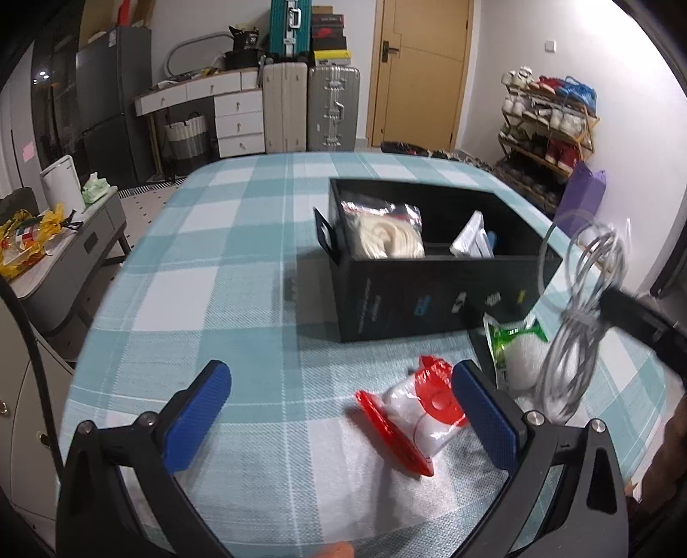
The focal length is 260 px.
In this image, the depth of pixel column 258, row 281 is roughly 224 mm.
The vector from pixel column 173, row 360 to pixel column 473, row 468 has a length of 215 mm.
Relative to the camera, pixel column 130, row 244 sits at a depth of 1003 mm.
